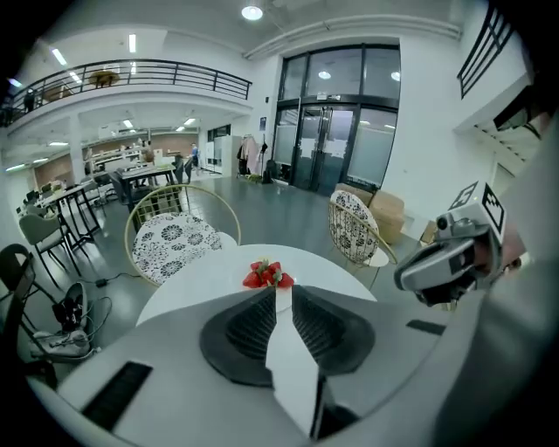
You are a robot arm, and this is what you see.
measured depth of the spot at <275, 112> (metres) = 3.42
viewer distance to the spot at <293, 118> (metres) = 3.33
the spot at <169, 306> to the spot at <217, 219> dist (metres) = 1.97
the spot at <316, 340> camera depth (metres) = 0.07
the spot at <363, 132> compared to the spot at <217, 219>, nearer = spot at <217, 219>
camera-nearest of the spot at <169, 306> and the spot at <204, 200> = spot at <169, 306>
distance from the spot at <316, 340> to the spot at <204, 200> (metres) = 2.99
